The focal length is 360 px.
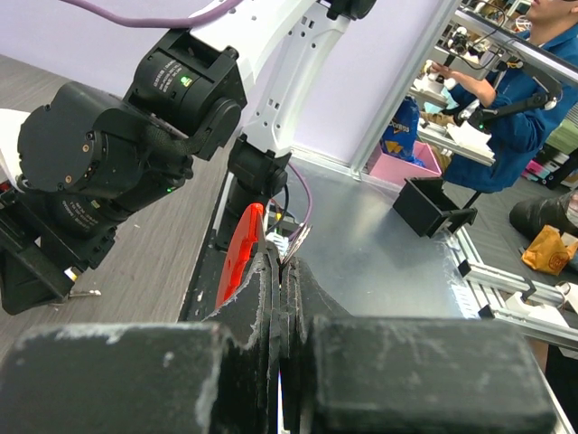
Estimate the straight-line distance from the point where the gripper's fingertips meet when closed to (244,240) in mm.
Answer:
45

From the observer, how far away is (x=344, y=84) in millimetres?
771

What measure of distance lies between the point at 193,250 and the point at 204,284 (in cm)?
6.2

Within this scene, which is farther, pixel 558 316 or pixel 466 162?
pixel 466 162

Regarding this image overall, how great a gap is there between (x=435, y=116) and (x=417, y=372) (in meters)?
1.648

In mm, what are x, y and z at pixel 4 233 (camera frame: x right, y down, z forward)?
(-219, 11, 270)

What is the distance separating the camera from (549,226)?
273.7cm

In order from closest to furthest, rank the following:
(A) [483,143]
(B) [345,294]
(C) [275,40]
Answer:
(C) [275,40], (B) [345,294], (A) [483,143]

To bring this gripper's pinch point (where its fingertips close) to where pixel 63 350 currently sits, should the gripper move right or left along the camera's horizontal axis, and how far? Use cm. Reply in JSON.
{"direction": "left", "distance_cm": 1.8}

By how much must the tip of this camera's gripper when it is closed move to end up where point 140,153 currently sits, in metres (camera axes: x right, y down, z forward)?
(-0.106, -0.066, 0.108)

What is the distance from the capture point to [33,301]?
0.314 metres

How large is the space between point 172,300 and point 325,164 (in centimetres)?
52.6

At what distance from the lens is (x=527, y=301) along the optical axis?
2.447 feet

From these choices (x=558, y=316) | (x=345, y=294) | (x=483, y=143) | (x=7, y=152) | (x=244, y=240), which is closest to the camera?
(x=244, y=240)

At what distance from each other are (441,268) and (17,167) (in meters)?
0.696

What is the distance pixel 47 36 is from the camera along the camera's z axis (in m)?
0.705

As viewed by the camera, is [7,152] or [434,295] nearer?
[7,152]

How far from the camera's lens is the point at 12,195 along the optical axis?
0.272 m

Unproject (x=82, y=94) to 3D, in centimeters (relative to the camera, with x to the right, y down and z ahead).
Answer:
(-12.5, -7.5, 21.1)

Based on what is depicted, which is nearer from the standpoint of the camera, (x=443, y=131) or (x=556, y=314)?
(x=556, y=314)

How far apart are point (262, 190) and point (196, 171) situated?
187mm

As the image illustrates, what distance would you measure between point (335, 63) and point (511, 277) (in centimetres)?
58.3

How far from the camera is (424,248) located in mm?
752

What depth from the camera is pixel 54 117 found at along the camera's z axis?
8.38 inches

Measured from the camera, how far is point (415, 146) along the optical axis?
97.9 cm

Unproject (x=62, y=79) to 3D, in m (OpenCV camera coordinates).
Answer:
(-0.471, -0.290, 0.728)

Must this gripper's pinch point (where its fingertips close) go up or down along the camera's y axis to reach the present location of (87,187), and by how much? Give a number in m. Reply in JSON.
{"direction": "up", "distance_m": 0.038}
